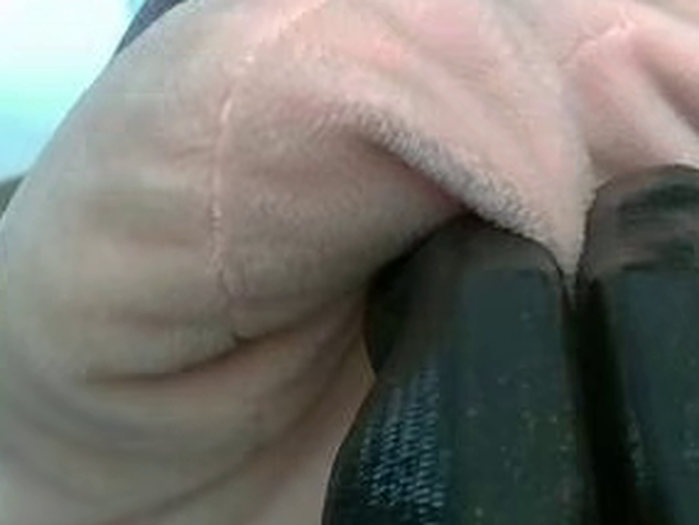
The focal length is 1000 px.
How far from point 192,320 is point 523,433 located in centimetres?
3.8

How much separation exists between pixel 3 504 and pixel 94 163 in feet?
0.164

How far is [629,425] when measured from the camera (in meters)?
0.062

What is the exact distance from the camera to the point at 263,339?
9.7cm

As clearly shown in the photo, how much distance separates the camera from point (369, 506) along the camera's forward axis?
0.060 m

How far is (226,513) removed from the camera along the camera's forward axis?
0.113m

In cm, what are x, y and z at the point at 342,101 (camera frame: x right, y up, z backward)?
(-0.1, 1.3, -8.0)

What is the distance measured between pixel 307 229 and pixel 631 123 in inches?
1.47

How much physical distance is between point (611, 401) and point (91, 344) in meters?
0.048

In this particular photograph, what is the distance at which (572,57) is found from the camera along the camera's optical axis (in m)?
0.100

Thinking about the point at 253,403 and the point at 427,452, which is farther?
the point at 253,403

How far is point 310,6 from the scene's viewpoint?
85 mm

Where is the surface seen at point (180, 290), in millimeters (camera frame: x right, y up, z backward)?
(-14, -2, -87)

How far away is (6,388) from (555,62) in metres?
0.062

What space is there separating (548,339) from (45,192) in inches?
2.01

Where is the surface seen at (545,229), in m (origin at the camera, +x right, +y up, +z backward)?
(0.016, 0.003, -0.081)

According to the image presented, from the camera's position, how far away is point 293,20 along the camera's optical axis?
0.083 metres

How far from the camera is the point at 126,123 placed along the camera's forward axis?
0.087 m

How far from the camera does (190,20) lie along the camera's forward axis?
87 millimetres

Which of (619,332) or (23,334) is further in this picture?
(23,334)
